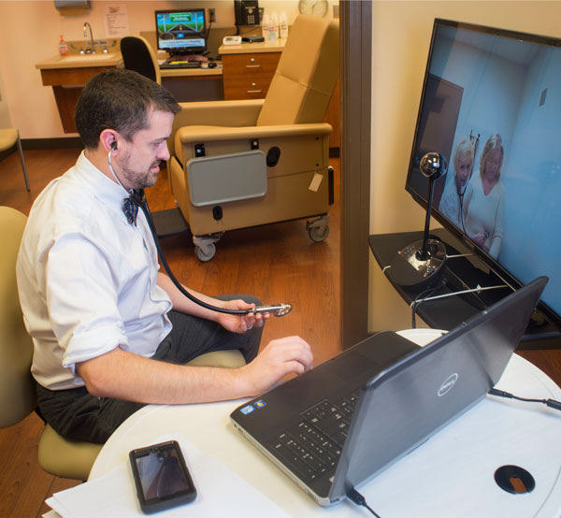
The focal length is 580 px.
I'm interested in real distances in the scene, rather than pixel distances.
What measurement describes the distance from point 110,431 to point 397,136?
1197 millimetres

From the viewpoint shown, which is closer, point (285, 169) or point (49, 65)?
point (285, 169)

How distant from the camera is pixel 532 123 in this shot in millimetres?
1091

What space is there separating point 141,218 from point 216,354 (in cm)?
37

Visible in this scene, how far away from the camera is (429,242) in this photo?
146cm

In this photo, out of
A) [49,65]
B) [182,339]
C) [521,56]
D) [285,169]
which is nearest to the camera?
[521,56]

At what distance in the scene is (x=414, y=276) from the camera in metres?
1.36

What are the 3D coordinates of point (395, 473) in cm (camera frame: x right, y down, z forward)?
(16, 29, 79)

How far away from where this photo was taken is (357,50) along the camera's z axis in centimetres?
164

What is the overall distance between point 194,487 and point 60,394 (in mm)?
524

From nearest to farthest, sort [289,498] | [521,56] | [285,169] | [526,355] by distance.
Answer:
[289,498] → [521,56] → [526,355] → [285,169]

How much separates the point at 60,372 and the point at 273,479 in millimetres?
556

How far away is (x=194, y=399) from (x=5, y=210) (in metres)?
0.65

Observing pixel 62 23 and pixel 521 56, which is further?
pixel 62 23

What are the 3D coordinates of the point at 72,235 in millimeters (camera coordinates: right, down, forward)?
(-369, -42, 1024)

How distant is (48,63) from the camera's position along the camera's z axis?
4.25 m

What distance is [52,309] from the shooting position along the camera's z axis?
0.98 m

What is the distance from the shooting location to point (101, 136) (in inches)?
45.3

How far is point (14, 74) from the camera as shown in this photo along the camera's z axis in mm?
4719

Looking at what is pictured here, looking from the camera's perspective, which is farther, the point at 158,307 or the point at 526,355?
the point at 526,355

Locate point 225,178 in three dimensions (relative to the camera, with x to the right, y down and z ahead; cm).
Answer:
(-26, -38, 273)

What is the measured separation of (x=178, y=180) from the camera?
2.95 metres

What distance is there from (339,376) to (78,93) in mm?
4356
